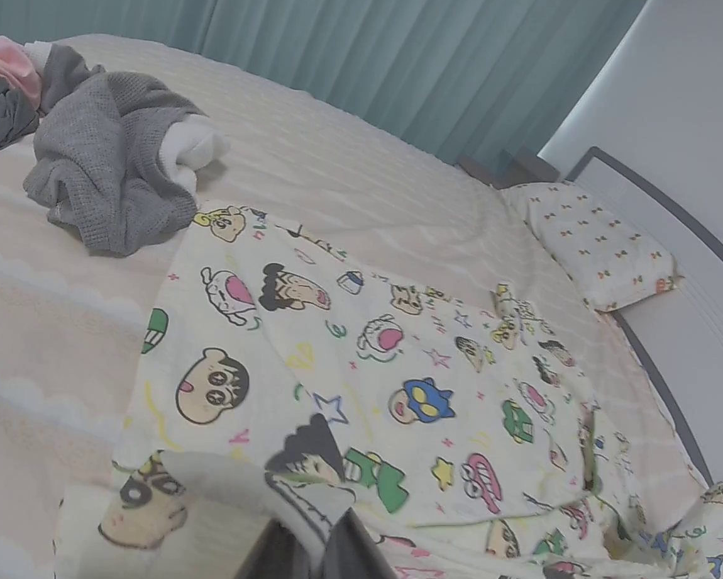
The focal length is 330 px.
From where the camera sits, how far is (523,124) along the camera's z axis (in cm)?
156.0

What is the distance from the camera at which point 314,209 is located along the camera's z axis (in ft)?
1.321

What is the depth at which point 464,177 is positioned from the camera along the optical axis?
48.56 inches

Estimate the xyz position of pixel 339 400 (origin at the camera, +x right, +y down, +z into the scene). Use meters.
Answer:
(-0.014, 0.073, 0.209)

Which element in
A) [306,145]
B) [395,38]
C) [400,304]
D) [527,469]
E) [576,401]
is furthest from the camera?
[395,38]

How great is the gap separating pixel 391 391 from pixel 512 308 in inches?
10.49

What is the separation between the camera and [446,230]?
585 mm

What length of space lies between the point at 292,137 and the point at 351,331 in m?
0.477

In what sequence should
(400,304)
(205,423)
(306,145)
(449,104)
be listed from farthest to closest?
(449,104), (306,145), (400,304), (205,423)

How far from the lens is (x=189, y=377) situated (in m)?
0.164

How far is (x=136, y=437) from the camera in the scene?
12.5 cm

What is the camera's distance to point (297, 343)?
224 mm

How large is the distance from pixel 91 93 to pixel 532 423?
0.491m

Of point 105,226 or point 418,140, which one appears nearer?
point 105,226

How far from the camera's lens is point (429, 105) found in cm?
143.1

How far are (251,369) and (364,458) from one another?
0.297 ft

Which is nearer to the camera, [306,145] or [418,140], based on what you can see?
[306,145]

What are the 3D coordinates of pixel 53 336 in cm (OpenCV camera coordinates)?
(-17.8, 2.3, 13.8)

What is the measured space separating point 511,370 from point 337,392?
251 mm

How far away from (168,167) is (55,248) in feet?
0.371

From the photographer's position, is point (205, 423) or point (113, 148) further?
point (113, 148)

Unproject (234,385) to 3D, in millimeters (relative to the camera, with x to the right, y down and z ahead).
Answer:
(-73, 55, 174)

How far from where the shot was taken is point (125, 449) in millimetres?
118
